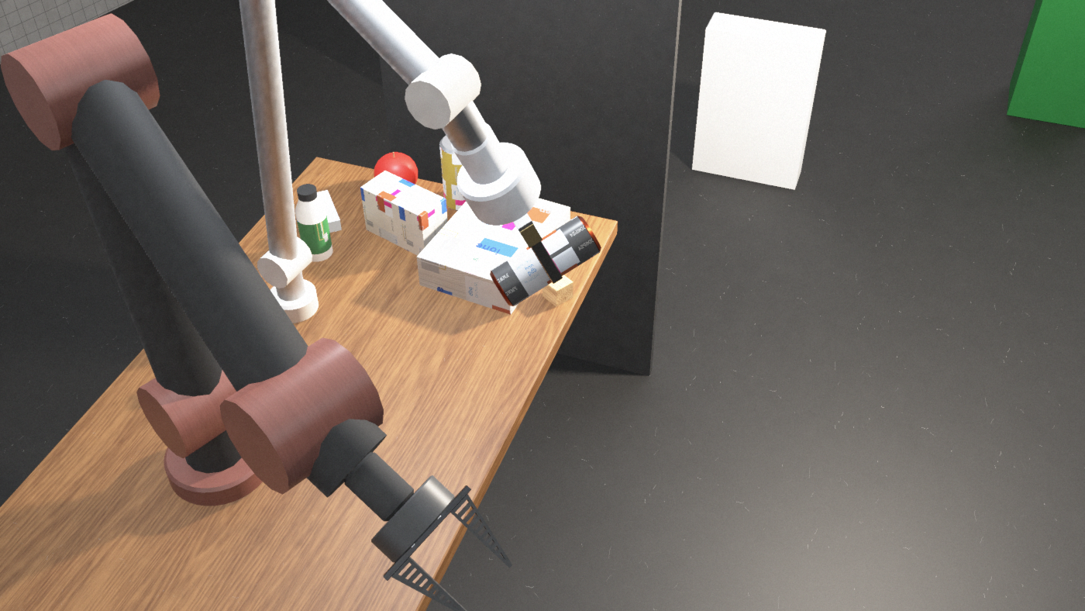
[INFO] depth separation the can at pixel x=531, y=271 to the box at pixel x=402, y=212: 1.3 feet
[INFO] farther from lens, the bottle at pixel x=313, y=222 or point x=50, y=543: the bottle at pixel x=313, y=222
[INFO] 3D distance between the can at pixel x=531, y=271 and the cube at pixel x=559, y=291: 1.1 feet
